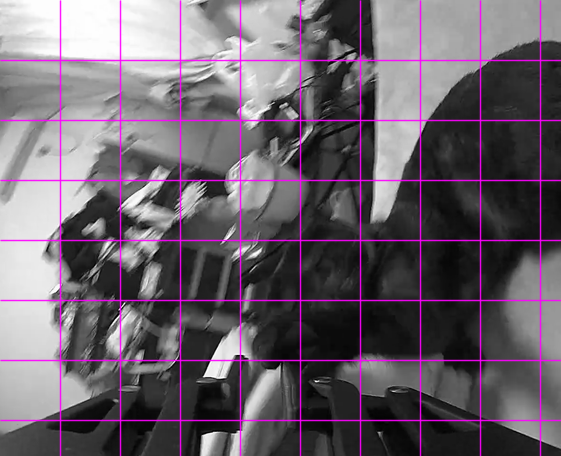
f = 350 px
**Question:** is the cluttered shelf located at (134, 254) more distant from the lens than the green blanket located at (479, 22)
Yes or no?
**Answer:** Yes.

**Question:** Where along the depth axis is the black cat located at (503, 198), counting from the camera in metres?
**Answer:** Maybe 0.248 metres.

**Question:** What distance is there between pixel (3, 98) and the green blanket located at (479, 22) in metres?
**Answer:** They're about 3.228 metres apart.

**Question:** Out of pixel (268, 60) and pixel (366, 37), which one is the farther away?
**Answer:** Pixel (366, 37) is farther.

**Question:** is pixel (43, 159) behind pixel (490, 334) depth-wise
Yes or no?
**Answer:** Yes.

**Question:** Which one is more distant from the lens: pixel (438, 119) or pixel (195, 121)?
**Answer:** I think pixel (195, 121).

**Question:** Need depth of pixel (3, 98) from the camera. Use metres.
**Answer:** The camera is 2.125 metres from pixel (3, 98).

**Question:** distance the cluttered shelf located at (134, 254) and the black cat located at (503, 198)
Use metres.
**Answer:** ~2.086 metres

